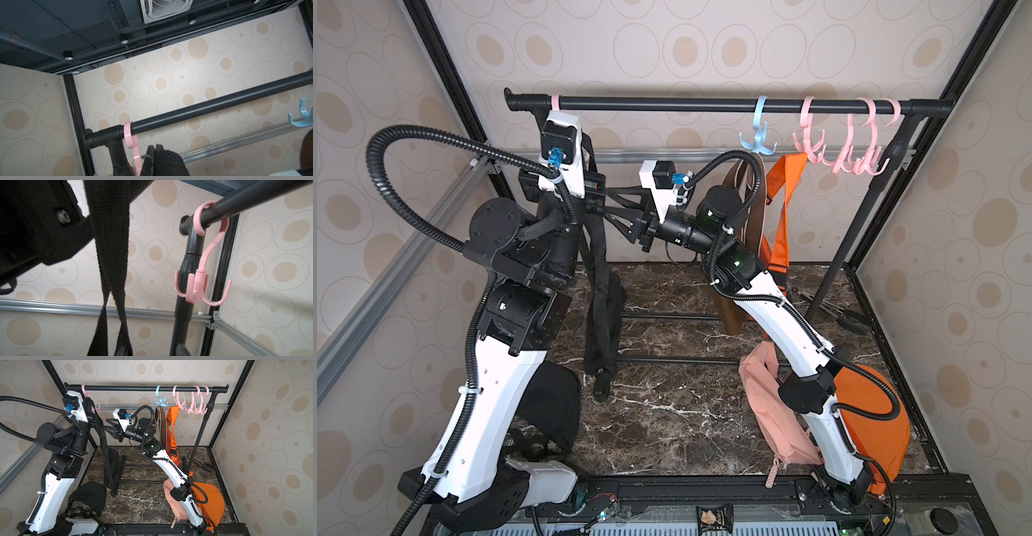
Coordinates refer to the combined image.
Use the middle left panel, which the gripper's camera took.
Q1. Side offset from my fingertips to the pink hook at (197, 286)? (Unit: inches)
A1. 2 in right.

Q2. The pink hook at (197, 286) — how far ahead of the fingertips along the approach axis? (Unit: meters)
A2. 0.07 m.

